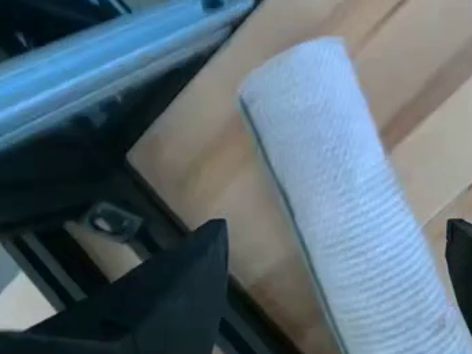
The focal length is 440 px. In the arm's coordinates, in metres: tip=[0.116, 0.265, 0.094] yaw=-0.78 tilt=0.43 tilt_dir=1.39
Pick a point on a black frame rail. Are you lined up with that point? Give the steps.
Black frame rail: pixel (10, 217)
Spot straight below the gripper: (370, 209)
Offset right in the image ≈ -0.129 m
Offset up in the image ≈ -0.002 m
Image right, in the arm's axes = (cos(yaw), sin(yaw)) = (cos(-0.78), sin(-0.78)) = (0.711, -0.703)
Image up, in the arm's axes = (-sin(yaw), cos(yaw)) = (0.703, 0.711)
Move = offset right × image right + offset up × image up = -0.129 × (0.711, -0.703) + (-0.002) × (0.703, 0.711) = (-0.093, 0.089) m
Target = tip + move = (0.116, 0.265) + (-0.093, 0.089) = (0.023, 0.354) m
Distance to move = √((-0.093)² + 0.089²) = 0.129 m
Lined up (within 0.02 m)? 0.129 ≥ 0.02, so no
